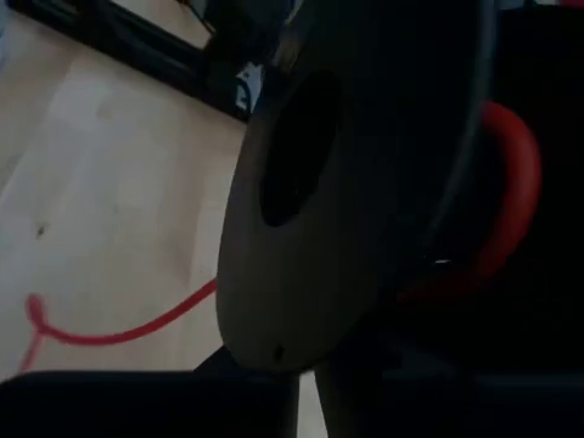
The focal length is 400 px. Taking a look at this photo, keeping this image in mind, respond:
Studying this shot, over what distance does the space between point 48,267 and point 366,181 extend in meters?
0.31

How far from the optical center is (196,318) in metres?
0.35

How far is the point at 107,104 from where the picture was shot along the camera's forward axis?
0.41 m

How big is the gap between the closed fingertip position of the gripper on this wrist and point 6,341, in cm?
26.2

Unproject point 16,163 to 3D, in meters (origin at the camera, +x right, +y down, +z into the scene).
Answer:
(-0.238, -0.048, 0.323)

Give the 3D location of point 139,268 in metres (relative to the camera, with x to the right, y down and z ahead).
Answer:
(-0.137, 0.044, 0.344)

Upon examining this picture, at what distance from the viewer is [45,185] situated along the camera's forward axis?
1.080 feet

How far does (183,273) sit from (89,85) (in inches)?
8.98

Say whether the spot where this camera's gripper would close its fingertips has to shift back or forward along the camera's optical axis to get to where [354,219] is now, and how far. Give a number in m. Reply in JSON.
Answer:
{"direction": "back", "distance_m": 0.038}

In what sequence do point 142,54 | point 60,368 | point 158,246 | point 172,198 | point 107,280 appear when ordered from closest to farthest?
point 60,368 → point 107,280 → point 158,246 → point 172,198 → point 142,54

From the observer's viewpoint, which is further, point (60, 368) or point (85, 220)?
point (85, 220)

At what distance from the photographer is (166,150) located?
1.398ft

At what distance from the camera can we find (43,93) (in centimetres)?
37.0

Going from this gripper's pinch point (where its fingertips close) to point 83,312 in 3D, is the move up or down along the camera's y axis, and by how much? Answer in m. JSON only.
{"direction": "down", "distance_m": 0.055}

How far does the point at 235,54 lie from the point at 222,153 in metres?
0.12

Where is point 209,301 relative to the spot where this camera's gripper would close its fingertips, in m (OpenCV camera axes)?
(-0.081, 0.059, 0.261)

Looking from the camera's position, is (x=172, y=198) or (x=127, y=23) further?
(x=127, y=23)

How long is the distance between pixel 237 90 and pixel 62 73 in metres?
0.20

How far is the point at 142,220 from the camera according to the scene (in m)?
0.37

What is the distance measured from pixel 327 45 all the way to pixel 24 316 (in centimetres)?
29.4

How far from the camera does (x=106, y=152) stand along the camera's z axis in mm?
380

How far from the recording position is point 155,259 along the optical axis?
0.36 metres

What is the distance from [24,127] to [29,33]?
0.414 ft

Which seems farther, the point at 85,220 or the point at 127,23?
the point at 127,23

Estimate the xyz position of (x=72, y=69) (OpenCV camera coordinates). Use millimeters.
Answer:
(-234, -159, 403)

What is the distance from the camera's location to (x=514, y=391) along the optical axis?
0.119 feet

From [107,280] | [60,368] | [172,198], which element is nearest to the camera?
[60,368]
